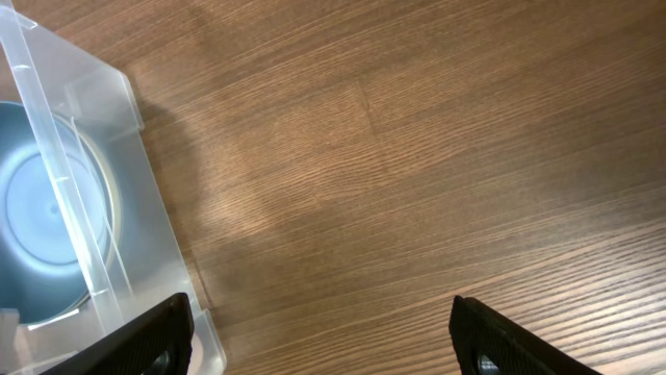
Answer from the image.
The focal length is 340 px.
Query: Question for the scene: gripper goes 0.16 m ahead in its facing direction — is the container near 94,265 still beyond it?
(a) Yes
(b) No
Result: (b)
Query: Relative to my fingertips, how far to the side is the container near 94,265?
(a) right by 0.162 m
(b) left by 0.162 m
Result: (b)
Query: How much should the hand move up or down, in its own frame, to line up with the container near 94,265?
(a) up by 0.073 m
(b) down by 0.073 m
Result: (b)
